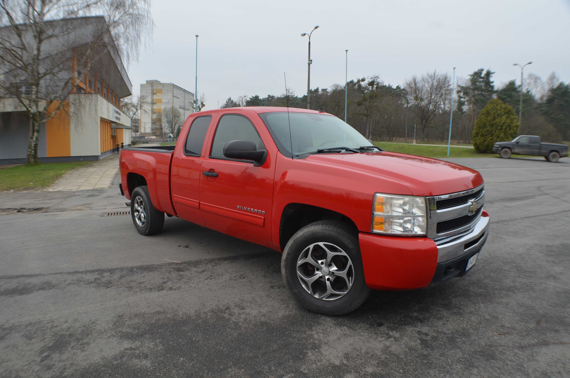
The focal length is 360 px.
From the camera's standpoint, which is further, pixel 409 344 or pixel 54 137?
pixel 54 137

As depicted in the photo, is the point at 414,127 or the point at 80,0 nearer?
the point at 80,0

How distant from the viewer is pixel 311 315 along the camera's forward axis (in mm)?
3156

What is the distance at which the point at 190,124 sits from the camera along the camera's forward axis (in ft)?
16.0

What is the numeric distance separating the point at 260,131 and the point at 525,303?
9.82 ft

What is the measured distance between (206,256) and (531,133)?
138 ft

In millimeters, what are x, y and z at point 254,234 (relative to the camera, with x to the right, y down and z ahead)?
(-317, 470, 3742)

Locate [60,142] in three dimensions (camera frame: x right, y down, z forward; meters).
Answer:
(-13.97, -2.90, 22.61)

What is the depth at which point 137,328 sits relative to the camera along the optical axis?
2.93 metres

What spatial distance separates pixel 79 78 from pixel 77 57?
1107mm

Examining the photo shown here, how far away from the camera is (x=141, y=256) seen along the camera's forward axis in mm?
4773

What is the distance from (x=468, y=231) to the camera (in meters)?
3.11

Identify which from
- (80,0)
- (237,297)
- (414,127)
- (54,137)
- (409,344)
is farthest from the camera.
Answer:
(414,127)

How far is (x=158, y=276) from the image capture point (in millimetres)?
4070

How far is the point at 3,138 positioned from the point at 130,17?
11.0 m

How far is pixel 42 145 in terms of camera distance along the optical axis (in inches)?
875

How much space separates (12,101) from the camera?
19.6 meters

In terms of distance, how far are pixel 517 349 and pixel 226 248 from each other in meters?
3.52

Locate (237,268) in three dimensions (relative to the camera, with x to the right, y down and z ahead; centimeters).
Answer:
(-56, 94, 430)

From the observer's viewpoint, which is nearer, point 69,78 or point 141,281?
point 141,281

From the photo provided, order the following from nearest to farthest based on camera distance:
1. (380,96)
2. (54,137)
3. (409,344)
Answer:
(409,344), (54,137), (380,96)

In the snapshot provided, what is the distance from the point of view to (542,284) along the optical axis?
12.3ft

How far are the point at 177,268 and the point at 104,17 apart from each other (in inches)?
764
